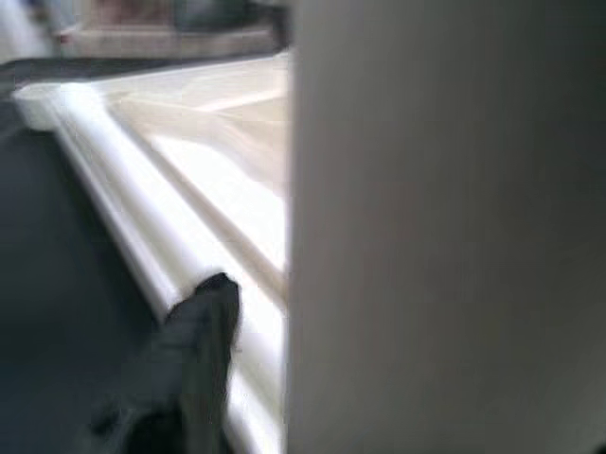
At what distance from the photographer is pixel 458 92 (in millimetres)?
70

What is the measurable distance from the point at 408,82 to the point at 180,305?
2.59 inches

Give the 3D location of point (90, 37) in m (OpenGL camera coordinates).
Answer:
(-0.498, 0.437, -0.899)

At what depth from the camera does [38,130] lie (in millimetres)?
403

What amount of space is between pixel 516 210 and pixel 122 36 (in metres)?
1.05

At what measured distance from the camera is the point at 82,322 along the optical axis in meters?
0.20

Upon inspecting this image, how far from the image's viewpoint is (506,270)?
0.185 ft

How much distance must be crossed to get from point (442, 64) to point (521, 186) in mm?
27

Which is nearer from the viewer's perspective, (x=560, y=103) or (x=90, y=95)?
(x=560, y=103)

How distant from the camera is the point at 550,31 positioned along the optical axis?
0.09 meters

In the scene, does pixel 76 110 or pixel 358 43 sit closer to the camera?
pixel 358 43

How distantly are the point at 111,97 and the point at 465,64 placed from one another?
1.380 ft

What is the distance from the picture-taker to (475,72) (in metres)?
0.07

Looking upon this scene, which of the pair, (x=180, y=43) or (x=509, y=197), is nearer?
(x=509, y=197)

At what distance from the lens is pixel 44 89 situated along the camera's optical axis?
0.41 m

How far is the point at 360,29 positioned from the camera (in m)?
0.07

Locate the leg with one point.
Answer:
(444, 228)

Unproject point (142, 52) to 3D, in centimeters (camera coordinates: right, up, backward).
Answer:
(-39.2, 41.8, -93.6)
